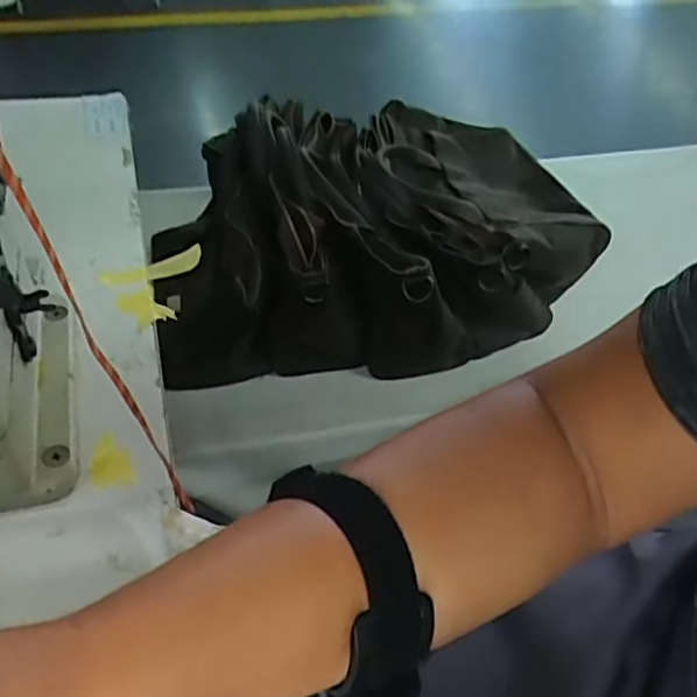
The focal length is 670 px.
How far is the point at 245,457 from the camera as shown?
26.58 inches

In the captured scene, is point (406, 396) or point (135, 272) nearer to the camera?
point (135, 272)

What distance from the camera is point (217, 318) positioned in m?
0.673

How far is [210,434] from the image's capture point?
0.657 m

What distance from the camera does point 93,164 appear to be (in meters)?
0.613

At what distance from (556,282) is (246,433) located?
0.367m

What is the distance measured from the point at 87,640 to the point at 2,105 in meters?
0.614

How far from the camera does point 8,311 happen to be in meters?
0.369

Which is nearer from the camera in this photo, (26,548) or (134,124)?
(26,548)

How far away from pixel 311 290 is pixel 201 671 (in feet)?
1.414

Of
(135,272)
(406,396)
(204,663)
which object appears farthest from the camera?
(406,396)

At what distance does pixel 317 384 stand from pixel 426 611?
48.6 centimetres

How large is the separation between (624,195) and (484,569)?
93.9cm

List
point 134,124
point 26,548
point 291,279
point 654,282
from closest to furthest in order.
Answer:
point 26,548 → point 291,279 → point 654,282 → point 134,124

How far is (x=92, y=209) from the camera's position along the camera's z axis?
22.71 inches

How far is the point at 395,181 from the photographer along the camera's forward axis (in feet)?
2.189

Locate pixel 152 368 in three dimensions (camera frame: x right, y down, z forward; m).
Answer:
(-0.134, 0.014, 0.452)

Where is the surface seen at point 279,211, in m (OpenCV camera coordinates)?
(-0.060, -0.119, 0.576)

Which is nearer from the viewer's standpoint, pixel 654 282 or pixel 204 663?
pixel 204 663

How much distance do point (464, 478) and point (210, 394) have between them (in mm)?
450

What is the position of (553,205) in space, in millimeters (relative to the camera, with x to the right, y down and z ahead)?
(235, -164, 763)

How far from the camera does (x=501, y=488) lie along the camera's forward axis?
0.870 feet

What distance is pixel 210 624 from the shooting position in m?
0.188
